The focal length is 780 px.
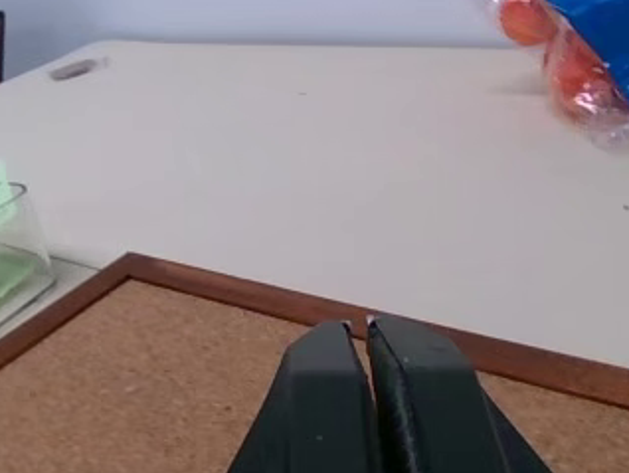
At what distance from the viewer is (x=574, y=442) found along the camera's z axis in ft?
0.769

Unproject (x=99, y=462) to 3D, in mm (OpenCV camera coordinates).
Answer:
(-73, 77, 258)

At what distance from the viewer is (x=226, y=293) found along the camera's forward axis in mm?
341

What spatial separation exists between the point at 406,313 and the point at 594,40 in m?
0.215

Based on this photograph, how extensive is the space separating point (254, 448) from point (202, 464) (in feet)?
0.621

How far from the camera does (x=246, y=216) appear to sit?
43.5cm

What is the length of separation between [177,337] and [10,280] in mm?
127

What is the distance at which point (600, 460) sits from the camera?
226 mm

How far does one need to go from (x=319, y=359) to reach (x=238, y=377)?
0.213m

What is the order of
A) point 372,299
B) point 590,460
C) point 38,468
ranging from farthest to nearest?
point 372,299, point 38,468, point 590,460

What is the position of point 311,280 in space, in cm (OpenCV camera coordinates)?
(-0.2, 2.1, 36.5)

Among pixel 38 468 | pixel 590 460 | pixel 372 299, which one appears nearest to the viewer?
pixel 590 460

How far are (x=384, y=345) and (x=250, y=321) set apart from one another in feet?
0.782

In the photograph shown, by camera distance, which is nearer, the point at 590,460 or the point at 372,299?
the point at 590,460

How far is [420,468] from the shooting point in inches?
2.56

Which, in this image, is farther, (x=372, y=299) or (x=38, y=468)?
(x=372, y=299)

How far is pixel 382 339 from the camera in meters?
0.089

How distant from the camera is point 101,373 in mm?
305

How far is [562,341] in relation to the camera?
29.5cm

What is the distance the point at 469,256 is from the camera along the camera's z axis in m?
0.362

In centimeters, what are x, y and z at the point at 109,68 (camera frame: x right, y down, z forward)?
(-20.8, -17.0, 78.9)

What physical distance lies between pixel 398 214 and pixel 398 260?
0.151 ft
